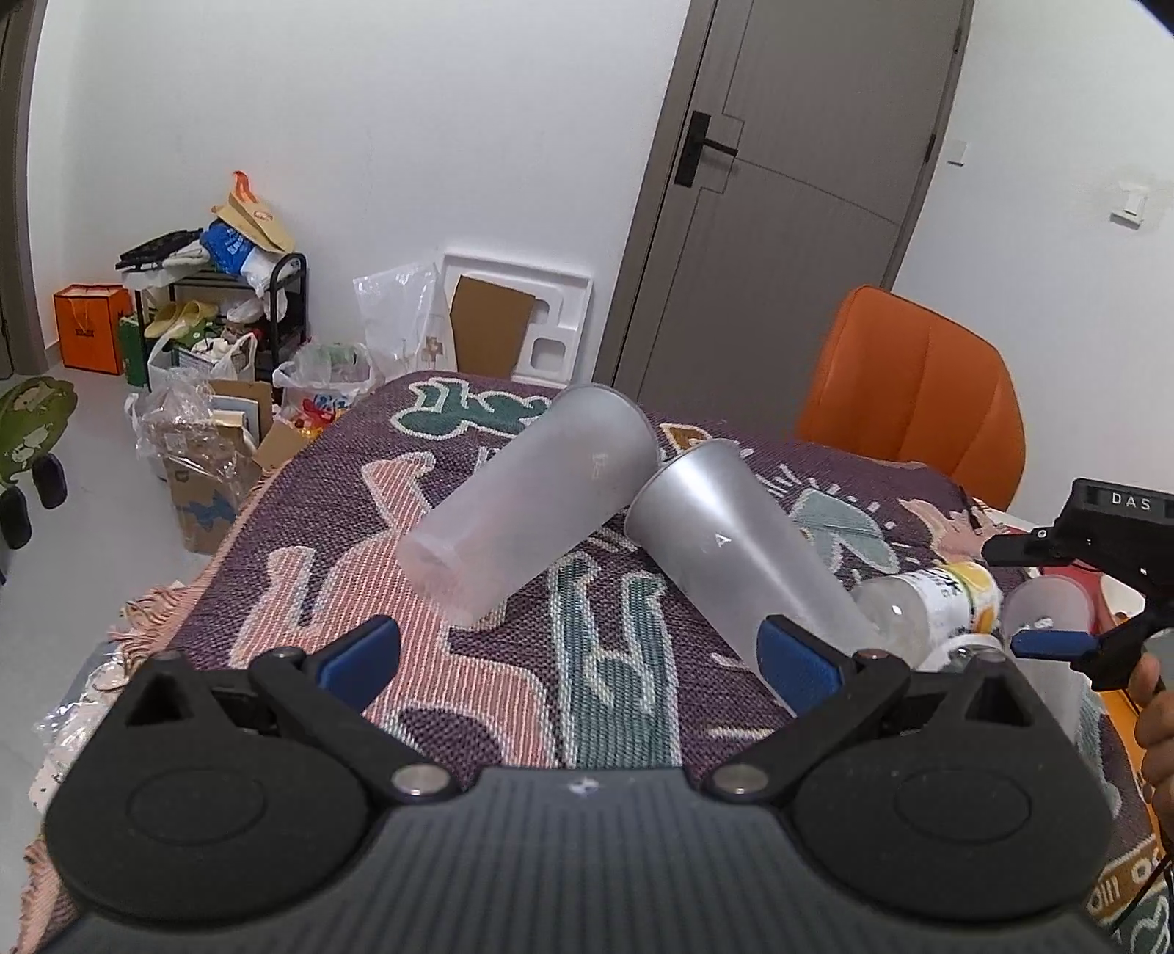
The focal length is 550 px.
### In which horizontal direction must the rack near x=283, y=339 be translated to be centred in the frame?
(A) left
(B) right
(B)

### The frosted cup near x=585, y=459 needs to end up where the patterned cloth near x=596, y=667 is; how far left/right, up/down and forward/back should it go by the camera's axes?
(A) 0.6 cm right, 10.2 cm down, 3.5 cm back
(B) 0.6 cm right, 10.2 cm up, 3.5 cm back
(A)

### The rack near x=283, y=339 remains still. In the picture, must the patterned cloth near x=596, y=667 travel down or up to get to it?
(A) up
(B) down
(A)

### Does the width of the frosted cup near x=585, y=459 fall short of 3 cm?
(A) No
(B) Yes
(A)

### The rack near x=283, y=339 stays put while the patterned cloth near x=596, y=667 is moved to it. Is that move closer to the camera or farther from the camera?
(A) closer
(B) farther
(B)

